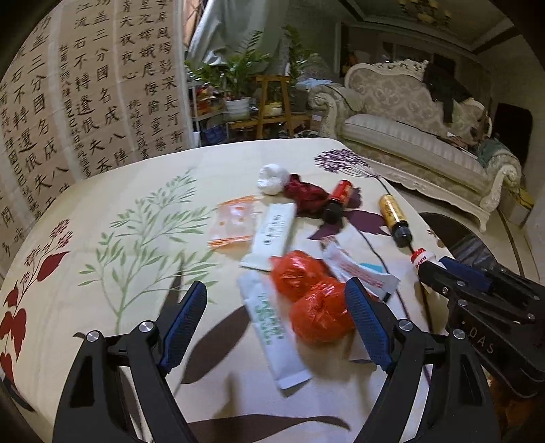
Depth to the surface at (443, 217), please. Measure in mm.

Roughly 357 mm from the viewpoint.

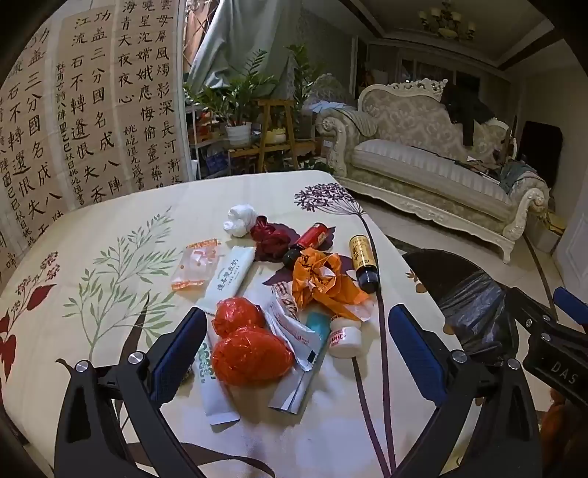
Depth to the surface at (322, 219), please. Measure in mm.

Roughly 327 mm from the viewpoint.

